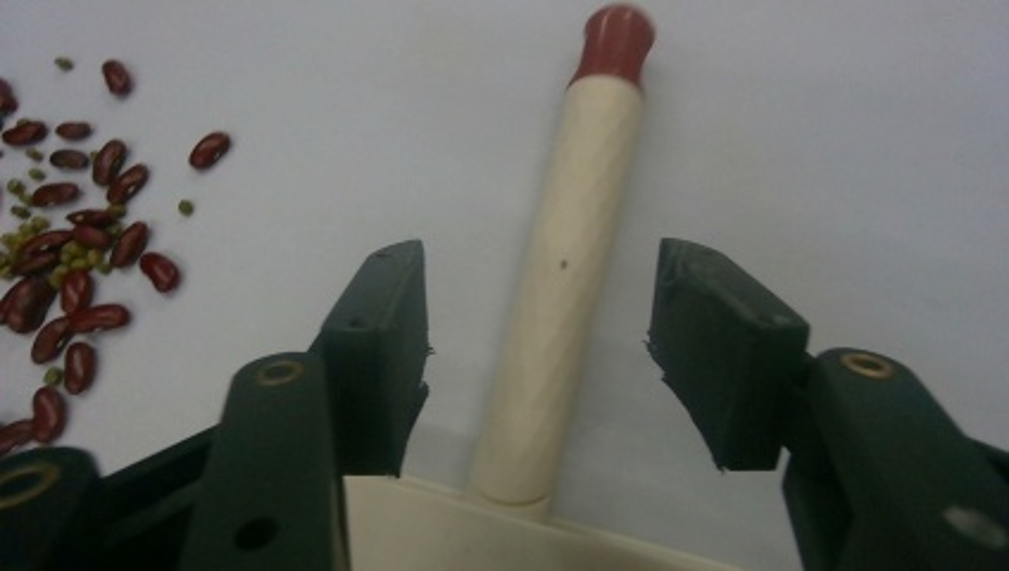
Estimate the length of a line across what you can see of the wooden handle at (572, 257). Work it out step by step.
True size: about 2.1 cm
Edges: (530, 247), (606, 266)
Apparent size = sqrt((606 - 530)^2 + (266 - 247)^2) = 78 px
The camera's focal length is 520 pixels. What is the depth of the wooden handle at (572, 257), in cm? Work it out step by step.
Depth = focal length * true size / apparent size = 520 * 2.1 / 78 = 14.0 cm
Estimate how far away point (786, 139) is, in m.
0.160
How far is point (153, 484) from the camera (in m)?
0.064
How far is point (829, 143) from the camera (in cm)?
15.8
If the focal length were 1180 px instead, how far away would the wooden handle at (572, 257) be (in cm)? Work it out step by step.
Depth = focal length * true size / apparent size = 1180 * 2.1 / 78 = 31.8 cm
